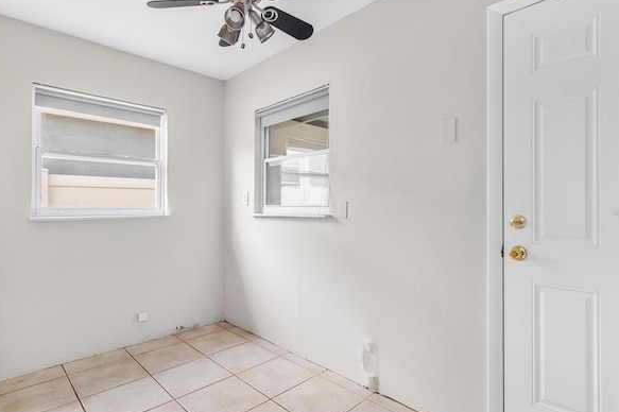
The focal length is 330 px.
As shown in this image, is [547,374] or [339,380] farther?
[339,380]

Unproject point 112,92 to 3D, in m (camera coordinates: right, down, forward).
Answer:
(-1.60, -0.92, 2.73)

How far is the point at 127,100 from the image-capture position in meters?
2.82

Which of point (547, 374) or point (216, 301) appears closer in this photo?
point (547, 374)

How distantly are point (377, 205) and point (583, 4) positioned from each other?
1292 mm

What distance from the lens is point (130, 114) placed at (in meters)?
2.89

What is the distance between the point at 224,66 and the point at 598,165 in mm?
2846

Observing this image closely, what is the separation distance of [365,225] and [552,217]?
1.00 meters

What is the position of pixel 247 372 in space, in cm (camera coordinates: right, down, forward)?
(-44, 119, 236)

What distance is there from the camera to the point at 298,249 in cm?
263

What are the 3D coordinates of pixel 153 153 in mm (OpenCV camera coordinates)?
(-1427, -479, 3067)

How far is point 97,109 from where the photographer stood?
107 inches

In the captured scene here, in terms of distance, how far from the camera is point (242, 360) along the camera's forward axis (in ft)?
8.35

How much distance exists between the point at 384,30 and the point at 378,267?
145 cm

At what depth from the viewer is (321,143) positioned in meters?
2.59

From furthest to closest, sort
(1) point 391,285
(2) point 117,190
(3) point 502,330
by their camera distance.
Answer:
1. (2) point 117,190
2. (1) point 391,285
3. (3) point 502,330

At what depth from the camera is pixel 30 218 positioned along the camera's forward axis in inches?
93.0

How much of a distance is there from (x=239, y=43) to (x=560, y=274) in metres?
2.55

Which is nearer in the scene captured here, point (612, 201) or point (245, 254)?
point (612, 201)

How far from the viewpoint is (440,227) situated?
178cm

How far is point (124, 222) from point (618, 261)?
3.14 meters

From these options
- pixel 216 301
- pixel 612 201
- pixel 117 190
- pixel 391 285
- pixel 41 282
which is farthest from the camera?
pixel 216 301

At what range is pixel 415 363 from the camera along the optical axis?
1883 millimetres
